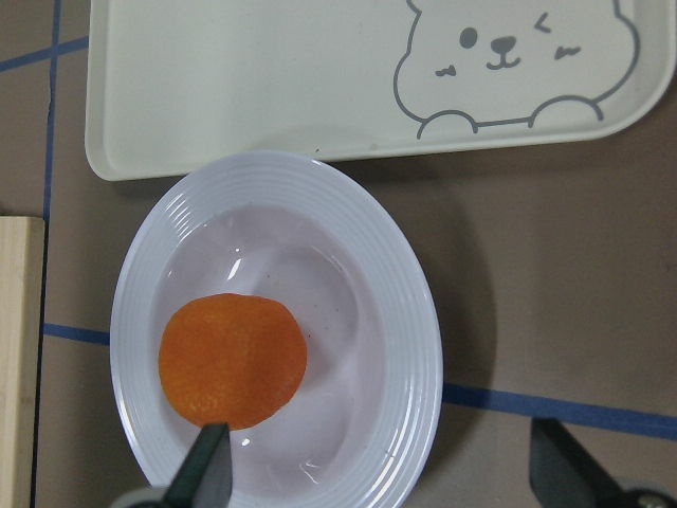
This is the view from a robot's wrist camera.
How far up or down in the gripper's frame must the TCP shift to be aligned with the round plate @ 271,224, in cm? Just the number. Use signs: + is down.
-6.1
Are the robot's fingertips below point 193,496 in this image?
No
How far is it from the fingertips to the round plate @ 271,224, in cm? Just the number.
15.1
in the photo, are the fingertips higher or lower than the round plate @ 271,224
Lower
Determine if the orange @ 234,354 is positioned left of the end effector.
Yes
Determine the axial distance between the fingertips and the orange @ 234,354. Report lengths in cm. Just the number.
7.0
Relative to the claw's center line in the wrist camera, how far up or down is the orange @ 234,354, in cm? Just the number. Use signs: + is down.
-0.3
